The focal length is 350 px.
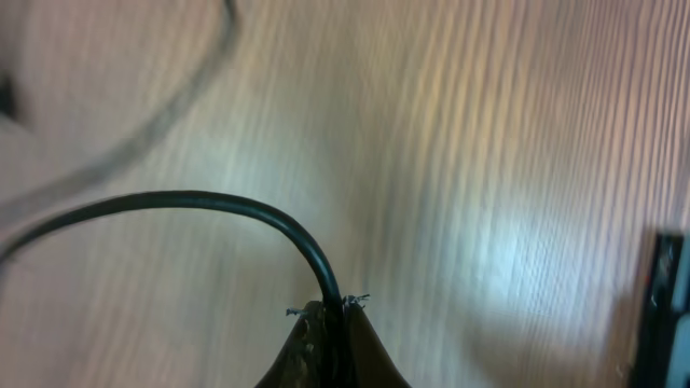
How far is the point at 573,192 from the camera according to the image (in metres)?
0.242

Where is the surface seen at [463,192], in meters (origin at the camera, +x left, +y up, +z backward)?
(-0.082, 0.000, -0.236)

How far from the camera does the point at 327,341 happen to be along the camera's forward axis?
7.2 centimetres

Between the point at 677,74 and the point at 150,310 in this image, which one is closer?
the point at 150,310

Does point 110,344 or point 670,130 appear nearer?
point 110,344

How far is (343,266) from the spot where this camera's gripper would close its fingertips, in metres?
0.134

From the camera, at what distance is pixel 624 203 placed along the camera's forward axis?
24.5 cm

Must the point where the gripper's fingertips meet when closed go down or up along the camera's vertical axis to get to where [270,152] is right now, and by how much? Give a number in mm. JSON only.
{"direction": "up", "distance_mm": 61}

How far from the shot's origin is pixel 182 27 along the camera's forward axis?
0.223 meters

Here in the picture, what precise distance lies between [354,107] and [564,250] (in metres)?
0.176

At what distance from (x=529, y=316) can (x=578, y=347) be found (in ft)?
0.139

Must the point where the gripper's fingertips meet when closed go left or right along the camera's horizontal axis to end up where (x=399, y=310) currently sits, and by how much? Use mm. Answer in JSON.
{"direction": "right", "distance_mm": 38}

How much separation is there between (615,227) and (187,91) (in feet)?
1.005

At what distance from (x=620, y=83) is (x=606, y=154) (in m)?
0.052

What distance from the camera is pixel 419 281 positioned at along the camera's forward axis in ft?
0.762

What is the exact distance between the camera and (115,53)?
22.0 centimetres

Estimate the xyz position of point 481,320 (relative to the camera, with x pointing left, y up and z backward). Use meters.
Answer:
(-0.095, -0.087, -0.236)

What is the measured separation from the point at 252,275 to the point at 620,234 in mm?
256

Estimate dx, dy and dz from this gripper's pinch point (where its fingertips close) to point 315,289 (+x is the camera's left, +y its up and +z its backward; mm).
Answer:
(17, -28, -132)

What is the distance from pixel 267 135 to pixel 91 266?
13.7cm

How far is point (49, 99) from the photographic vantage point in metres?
0.216

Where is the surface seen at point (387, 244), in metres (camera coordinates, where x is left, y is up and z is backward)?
(-0.030, -0.034, -0.231)

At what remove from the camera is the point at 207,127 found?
0.733 feet

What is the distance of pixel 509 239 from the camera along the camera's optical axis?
0.238 meters

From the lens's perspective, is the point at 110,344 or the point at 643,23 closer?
the point at 110,344
